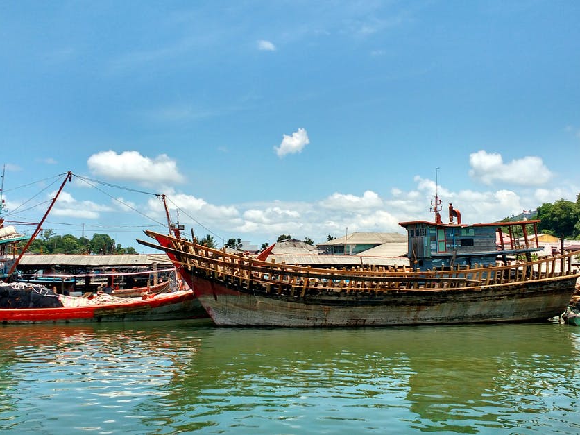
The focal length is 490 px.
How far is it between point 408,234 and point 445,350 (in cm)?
1191

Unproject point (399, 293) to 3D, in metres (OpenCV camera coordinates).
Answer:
(4.93, 3.44, 22.20)

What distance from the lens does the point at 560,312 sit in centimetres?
2562

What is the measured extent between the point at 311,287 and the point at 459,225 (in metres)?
9.85

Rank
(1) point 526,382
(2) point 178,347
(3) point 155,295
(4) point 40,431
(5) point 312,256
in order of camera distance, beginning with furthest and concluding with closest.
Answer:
(5) point 312,256 → (3) point 155,295 → (2) point 178,347 → (1) point 526,382 → (4) point 40,431

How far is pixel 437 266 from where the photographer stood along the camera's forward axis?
2561 centimetres

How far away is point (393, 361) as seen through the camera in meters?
14.3

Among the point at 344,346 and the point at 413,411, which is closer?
the point at 413,411

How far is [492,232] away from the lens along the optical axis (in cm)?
2660

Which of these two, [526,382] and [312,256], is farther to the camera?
[312,256]

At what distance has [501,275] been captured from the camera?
78.9 feet

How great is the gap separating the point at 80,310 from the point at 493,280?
20.1m

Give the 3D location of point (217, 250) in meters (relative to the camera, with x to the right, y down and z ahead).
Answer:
(-3.12, 1.44, 21.09)

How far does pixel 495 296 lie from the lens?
78.0ft

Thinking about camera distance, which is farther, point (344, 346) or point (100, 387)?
point (344, 346)

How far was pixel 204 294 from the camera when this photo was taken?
21012 mm

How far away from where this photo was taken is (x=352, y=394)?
1083 centimetres

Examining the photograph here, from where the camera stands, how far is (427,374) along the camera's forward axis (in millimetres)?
12755

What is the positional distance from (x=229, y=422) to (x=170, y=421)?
107 cm

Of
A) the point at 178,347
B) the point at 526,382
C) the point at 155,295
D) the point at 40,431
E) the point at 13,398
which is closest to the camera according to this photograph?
the point at 40,431

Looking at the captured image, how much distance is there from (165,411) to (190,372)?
10.9 feet

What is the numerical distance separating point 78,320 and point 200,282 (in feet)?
23.0

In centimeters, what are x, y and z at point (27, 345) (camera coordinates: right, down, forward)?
(-919, 447, 1703)
